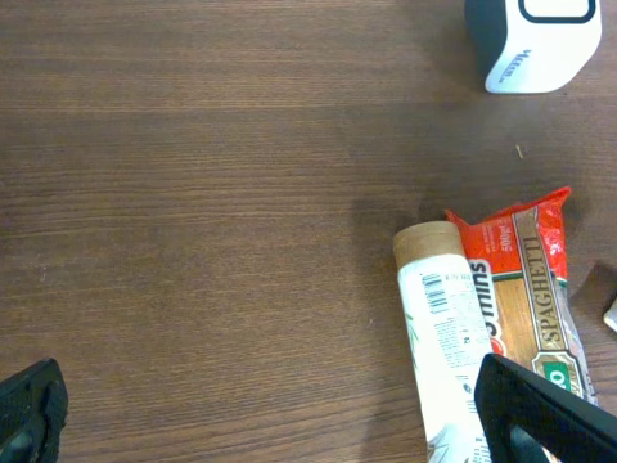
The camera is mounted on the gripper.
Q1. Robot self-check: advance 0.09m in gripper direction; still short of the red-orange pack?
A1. yes

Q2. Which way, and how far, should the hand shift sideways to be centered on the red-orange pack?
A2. right: 0.169m

